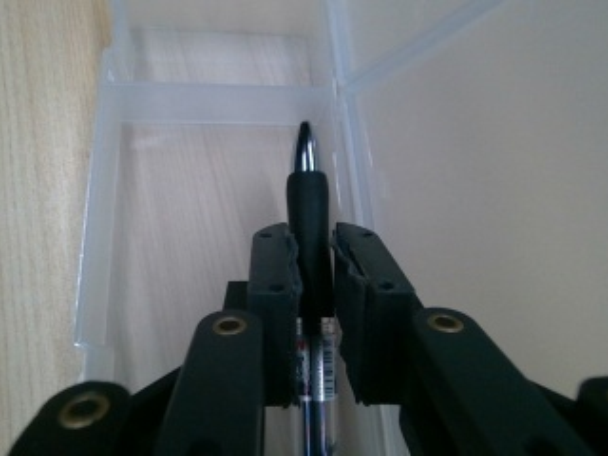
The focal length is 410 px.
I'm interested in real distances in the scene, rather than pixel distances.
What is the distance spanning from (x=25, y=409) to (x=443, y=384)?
10.5 centimetres

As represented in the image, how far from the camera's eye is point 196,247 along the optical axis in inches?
4.90

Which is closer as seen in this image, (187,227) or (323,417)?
(323,417)

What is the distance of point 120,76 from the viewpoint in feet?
0.459

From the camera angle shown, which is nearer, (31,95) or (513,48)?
(31,95)

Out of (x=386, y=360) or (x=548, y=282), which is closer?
(x=386, y=360)

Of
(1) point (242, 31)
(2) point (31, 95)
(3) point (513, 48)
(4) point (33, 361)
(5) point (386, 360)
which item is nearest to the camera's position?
(5) point (386, 360)

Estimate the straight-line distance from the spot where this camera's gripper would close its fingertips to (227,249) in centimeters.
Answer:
2.9

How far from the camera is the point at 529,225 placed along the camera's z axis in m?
0.149

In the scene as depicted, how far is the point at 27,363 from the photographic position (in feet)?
0.347

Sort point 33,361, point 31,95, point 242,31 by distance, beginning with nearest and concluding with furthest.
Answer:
point 33,361
point 31,95
point 242,31

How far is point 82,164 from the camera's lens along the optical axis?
0.127 metres

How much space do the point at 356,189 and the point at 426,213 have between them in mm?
25

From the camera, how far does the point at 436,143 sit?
0.154 m

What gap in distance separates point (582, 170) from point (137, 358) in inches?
6.67

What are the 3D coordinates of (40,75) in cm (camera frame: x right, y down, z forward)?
(-9.0, -5.2, 13.5)

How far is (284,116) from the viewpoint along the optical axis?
0.479 ft

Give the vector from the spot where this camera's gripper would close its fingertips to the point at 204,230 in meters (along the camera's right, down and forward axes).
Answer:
(-0.033, -0.006, 0.014)

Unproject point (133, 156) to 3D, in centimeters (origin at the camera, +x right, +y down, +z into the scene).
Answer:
(-5.5, -2.3, 13.1)

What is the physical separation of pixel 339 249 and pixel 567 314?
9.5 cm

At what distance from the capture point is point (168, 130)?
136mm

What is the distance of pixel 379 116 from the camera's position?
153 mm

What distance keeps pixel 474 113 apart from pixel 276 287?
0.124 m

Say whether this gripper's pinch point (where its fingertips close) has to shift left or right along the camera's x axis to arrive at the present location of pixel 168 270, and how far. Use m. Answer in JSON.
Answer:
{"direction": "left", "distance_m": 0.042}

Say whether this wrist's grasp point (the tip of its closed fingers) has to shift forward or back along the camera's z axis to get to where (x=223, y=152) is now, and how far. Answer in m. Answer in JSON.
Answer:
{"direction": "forward", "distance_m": 0.024}

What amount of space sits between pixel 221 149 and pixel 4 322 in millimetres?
81

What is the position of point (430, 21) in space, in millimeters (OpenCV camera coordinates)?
(52, -86, 175)
